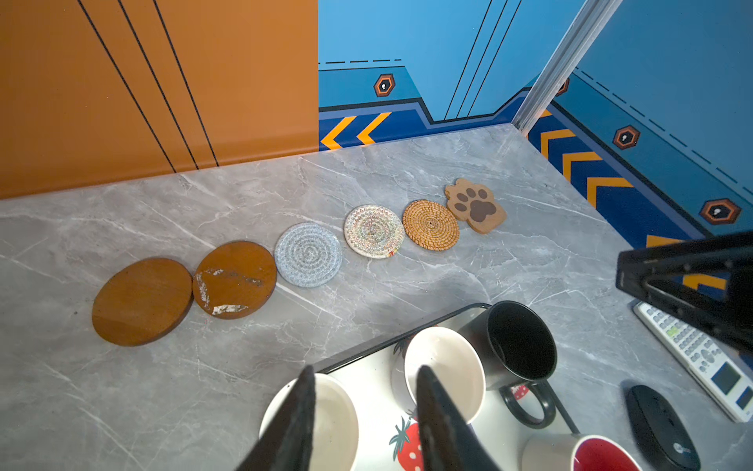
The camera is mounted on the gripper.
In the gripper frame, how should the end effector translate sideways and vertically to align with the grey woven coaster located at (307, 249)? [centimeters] 9.1 cm left / 12.4 cm down
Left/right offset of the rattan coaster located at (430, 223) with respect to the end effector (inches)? 4.8 in right
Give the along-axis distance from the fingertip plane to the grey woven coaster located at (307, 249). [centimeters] 30.2 cm
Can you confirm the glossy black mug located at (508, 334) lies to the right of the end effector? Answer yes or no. yes
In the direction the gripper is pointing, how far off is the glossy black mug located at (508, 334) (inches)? 7.5 in
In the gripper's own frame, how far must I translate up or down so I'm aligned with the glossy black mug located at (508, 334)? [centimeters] 18.3 cm down
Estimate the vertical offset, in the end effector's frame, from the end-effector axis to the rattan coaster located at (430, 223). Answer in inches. 4.7 in down
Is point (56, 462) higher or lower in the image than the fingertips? lower
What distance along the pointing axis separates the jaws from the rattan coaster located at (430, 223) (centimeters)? 38.0 cm
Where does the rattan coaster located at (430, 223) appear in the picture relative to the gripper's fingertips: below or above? above
